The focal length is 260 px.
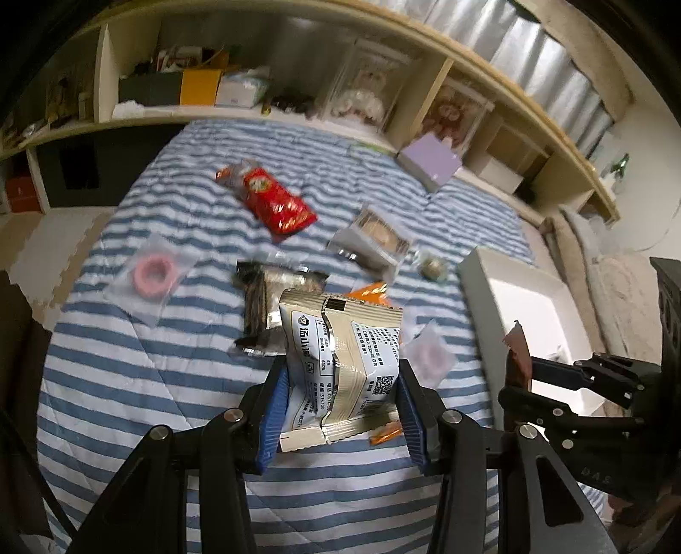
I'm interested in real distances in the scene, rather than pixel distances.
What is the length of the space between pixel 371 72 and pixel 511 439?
63.5cm

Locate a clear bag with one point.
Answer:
[153, 277]

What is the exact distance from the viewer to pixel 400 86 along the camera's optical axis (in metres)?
0.498

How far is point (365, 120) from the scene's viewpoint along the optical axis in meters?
0.548

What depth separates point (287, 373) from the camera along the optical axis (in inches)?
4.12

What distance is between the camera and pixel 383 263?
12.60 inches

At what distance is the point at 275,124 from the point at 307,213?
0.259m

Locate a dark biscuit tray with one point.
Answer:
(273, 307)

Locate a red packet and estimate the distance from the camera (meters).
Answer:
[273,205], 0.306 meters

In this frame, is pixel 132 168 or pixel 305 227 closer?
pixel 305 227

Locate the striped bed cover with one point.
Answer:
[149,384]

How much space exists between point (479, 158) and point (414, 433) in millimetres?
791

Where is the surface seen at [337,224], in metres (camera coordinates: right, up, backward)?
(-0.004, 0.066, -0.351)

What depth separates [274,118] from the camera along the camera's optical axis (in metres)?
0.485

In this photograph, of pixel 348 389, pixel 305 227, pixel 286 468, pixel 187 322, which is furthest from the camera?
pixel 305 227

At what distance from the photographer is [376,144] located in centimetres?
51.5

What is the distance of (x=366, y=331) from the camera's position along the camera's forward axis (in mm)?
107

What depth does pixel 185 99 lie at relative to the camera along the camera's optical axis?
0.439m

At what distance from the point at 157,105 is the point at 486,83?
2.423 ft

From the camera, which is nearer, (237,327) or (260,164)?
(237,327)

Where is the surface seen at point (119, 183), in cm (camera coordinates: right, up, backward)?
(-54.2, 24.8, -49.8)

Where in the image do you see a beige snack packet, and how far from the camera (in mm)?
[341, 359], 96 mm
